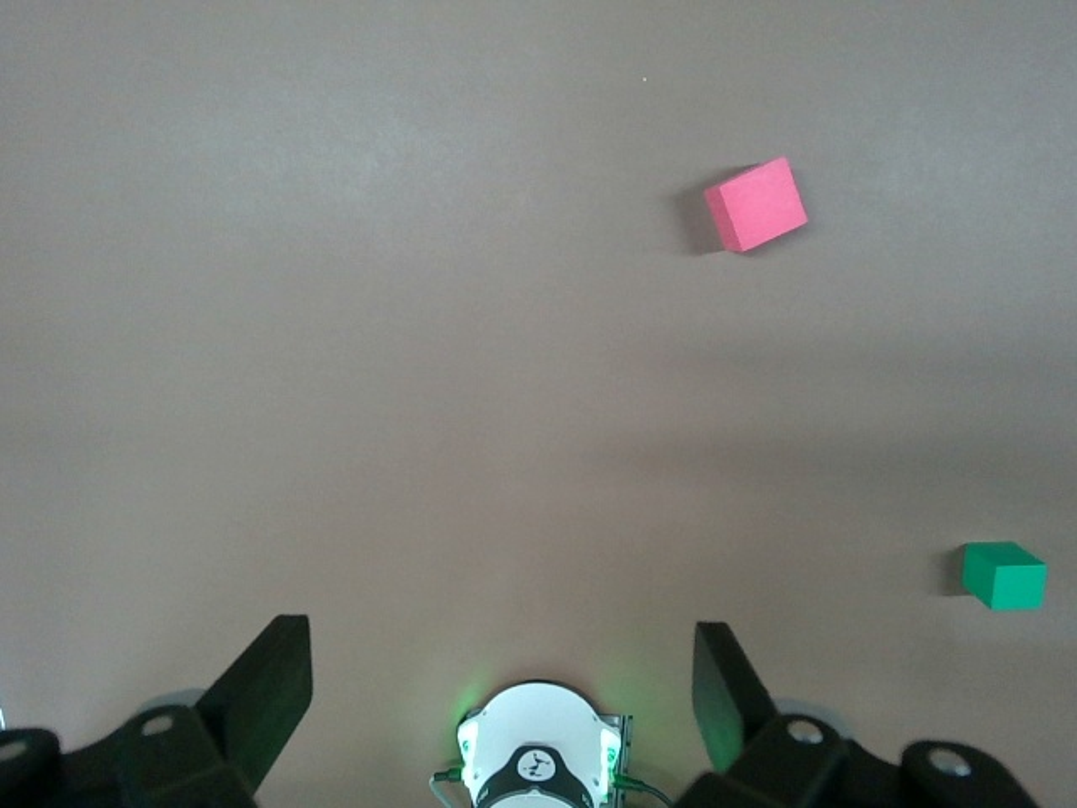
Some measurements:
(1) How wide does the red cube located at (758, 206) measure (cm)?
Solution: 7.1 cm
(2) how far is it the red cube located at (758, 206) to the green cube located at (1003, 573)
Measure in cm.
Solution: 44.3 cm
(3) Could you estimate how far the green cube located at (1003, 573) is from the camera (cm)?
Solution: 64.1 cm
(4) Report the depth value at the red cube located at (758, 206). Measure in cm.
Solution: 54.8 cm
